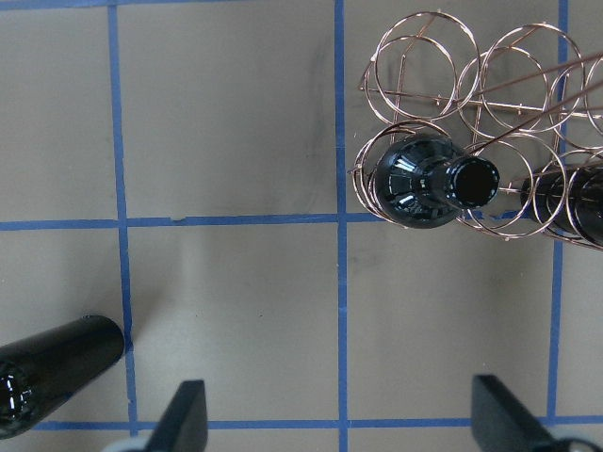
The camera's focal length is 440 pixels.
Measure the sideways offset of the bottle seen at column 426, row 176 from the jaws. In inches, please. Digits only. Positive means right.
+2.6
How far ahead, along the approach direction, is the bottle seen at column 426, row 176 from the gripper fingers? In inches, please. Digits only.
5.2
